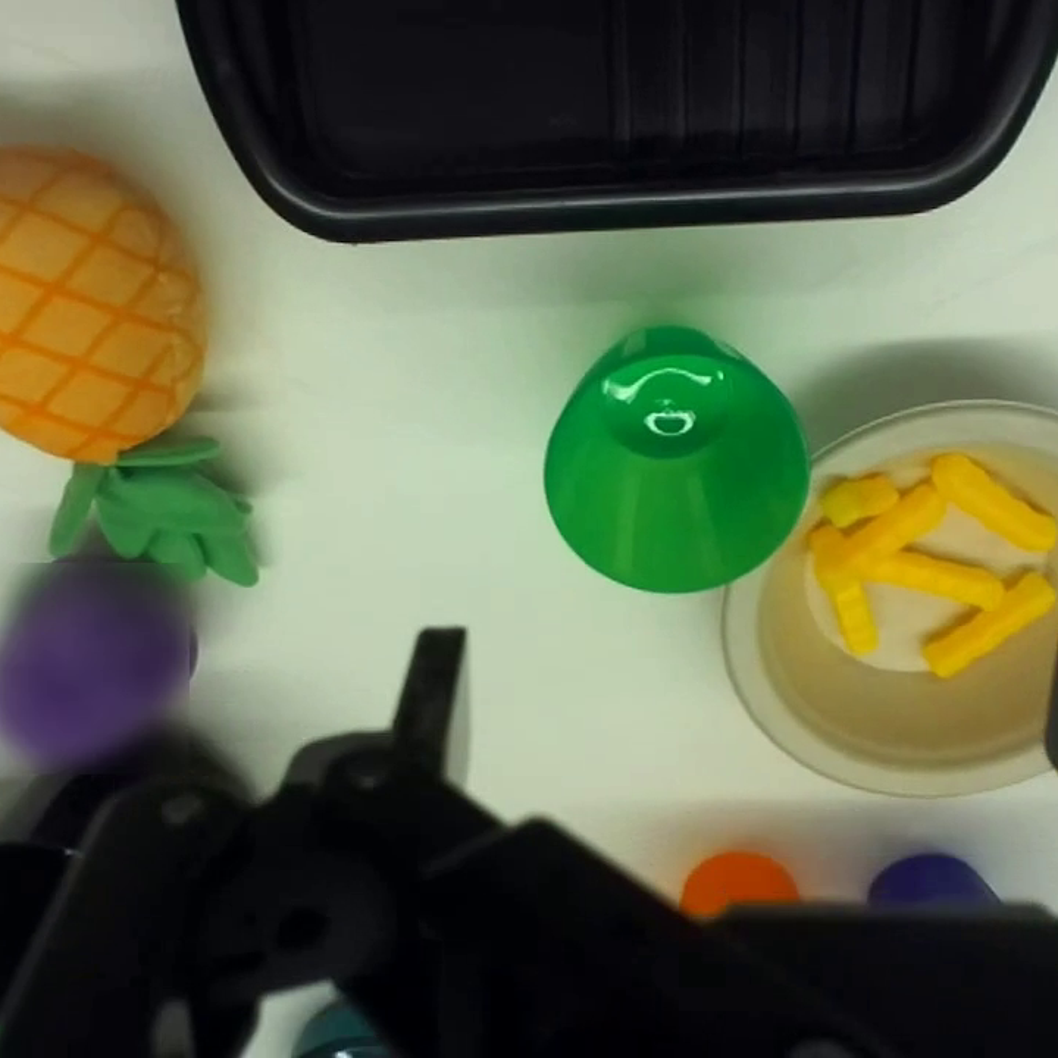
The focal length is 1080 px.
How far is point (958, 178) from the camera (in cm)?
32.4
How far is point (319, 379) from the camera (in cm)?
39.2
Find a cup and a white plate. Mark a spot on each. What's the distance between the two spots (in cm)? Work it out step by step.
Cup: at (676, 479), depth ≈ 33.4 cm
White plate: at (948, 766), depth ≈ 41.8 cm
Difference across the image ≈ 15.8 cm
Depth difference = 41.8 - 33.4 = 8.4 cm
Total distance = √(difference across the image² + depth difference²) = √(15.8² + 8.4²) = 17.9 cm
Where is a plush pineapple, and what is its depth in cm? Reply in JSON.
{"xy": [58, 303], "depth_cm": 31.7}
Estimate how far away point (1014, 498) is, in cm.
38.5
